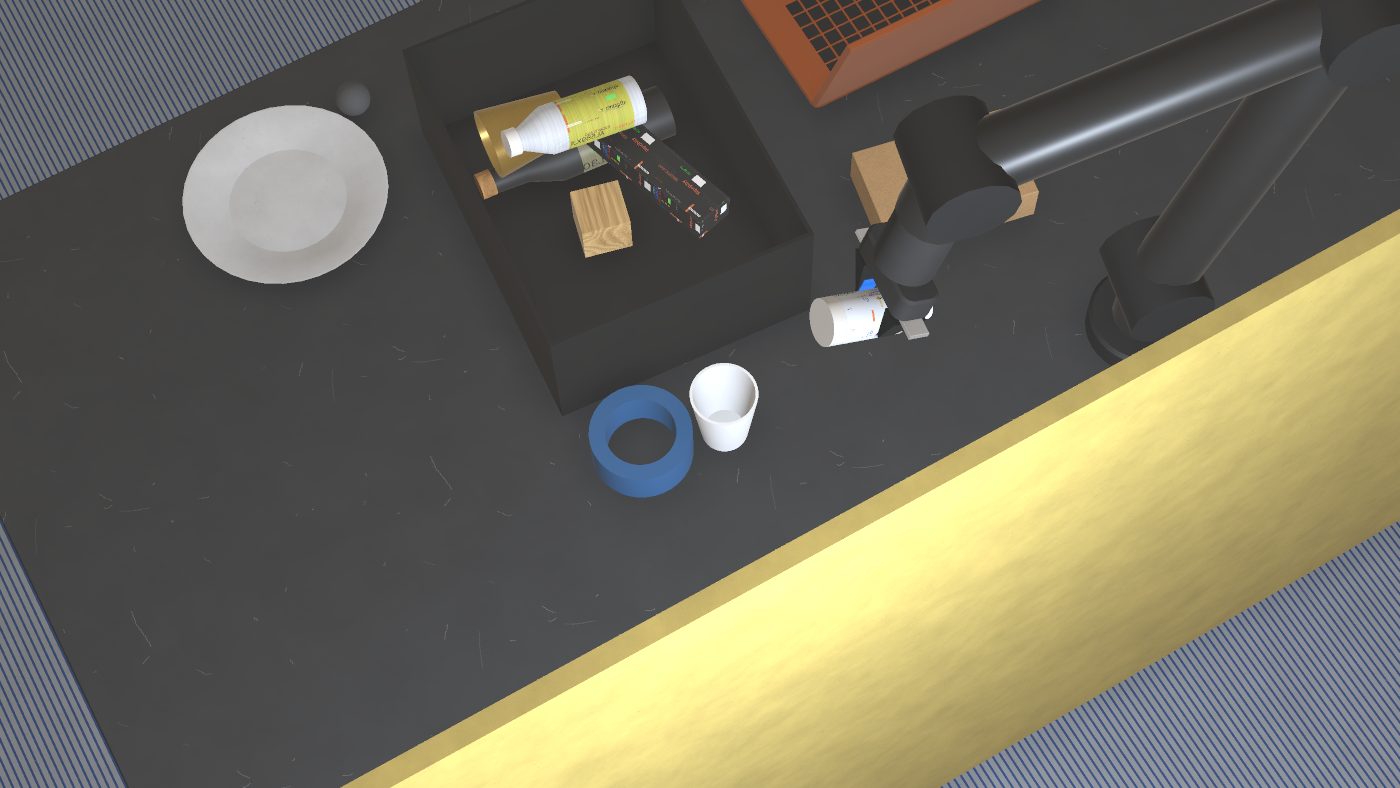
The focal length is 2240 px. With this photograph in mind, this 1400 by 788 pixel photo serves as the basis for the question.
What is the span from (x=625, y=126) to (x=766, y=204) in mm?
176

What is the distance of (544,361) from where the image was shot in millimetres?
2382

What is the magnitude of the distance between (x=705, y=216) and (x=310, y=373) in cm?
46.7

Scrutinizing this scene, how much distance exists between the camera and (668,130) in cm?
254.2

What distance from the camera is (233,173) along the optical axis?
101.03 inches

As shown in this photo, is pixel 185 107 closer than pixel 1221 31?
No

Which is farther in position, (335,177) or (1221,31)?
(335,177)

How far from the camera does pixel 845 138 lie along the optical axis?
257.8 cm

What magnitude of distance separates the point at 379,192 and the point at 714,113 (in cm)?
39.0

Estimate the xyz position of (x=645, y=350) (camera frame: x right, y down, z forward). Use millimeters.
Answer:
(-58, -46, 2388)

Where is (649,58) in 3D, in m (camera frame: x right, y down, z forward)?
(-0.059, -0.393, 2.626)

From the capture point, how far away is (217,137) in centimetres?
257.1

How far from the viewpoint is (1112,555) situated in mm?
2394

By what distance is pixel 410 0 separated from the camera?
3483 mm

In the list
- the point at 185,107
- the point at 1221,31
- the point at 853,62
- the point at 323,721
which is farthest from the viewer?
the point at 185,107

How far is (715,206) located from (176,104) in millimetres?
1292

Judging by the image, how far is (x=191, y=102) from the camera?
341.1cm
